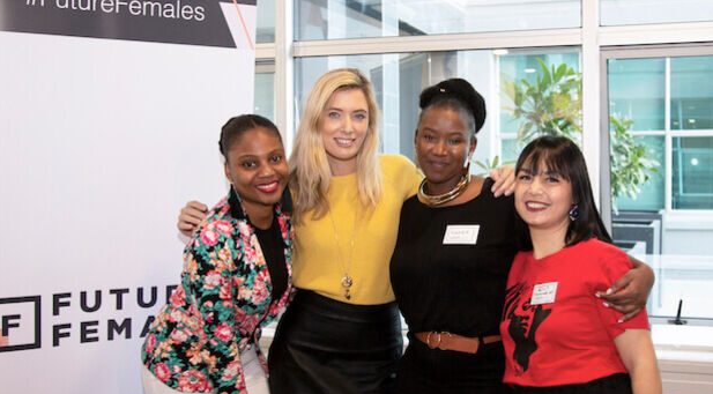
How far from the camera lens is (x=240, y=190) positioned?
1.91 meters

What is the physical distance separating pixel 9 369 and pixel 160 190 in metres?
0.86

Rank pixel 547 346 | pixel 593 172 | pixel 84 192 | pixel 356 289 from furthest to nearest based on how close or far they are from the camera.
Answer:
pixel 593 172 → pixel 84 192 → pixel 356 289 → pixel 547 346

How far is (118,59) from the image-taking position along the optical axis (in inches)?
99.4

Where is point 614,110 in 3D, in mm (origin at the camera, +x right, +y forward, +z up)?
(1500, 3679, 504)

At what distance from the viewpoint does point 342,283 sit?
207 centimetres

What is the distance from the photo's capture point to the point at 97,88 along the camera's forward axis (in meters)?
2.49

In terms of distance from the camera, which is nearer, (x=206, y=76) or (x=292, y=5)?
(x=206, y=76)

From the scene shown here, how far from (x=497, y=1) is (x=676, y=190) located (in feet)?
4.95

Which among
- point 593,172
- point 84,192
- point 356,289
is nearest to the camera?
point 356,289

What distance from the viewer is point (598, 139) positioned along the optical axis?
11.8 feet

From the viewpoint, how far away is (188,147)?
2673 millimetres

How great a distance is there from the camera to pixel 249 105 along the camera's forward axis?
279 cm

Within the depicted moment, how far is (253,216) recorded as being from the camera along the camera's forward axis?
1961 mm

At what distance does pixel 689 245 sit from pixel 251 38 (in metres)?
2.71

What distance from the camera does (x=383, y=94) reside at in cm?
406

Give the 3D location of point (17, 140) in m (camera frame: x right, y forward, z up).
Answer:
(-1.25, 2.36, 0.21)

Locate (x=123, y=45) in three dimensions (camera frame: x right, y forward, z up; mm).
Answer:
(-927, 2536, 601)

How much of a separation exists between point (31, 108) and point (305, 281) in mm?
1228

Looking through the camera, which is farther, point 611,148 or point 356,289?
point 611,148

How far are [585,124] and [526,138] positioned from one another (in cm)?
34

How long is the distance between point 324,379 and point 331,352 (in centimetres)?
9

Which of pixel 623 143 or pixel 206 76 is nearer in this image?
pixel 206 76
